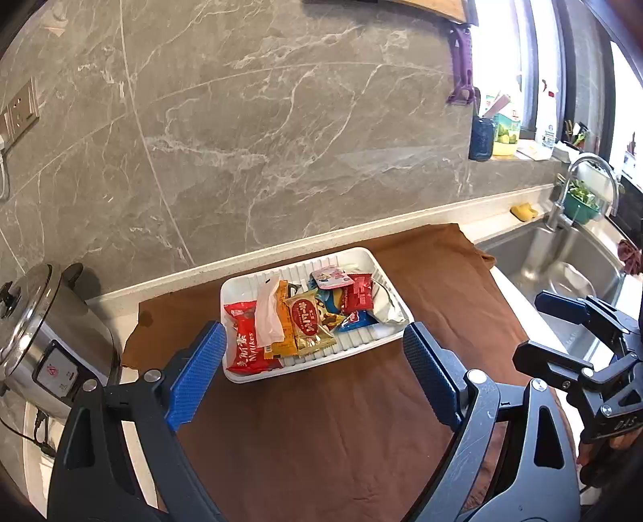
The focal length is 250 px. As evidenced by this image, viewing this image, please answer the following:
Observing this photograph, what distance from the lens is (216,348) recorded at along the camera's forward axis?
10.3 centimetres

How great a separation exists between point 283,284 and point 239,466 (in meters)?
0.27

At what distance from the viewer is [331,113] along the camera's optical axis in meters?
0.33

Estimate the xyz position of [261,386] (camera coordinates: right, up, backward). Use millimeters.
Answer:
(-78, -175, -307)

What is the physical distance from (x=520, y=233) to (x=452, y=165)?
14.63 inches

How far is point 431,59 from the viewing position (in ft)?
0.98

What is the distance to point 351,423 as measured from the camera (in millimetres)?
263

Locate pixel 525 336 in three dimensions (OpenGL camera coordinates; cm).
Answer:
(35.2, -13.0, -29.9)

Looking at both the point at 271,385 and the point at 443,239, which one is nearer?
the point at 271,385

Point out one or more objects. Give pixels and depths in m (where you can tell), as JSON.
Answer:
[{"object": "steel cooker", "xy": [36, 333]}, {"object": "red packet", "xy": [247, 345], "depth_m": 0.303}, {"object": "gold packet", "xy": [312, 325], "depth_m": 0.312}, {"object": "silver pouch", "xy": [386, 307], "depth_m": 0.330}]

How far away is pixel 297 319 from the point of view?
31.9 cm

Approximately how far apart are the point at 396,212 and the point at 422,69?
29.5 cm

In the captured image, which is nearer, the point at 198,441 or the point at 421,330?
the point at 421,330

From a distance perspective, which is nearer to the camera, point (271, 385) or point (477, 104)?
point (271, 385)

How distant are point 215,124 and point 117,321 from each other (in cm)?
45.1

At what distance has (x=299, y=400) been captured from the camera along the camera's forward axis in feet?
0.95

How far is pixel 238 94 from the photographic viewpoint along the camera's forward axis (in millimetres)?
272

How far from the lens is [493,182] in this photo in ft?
1.76
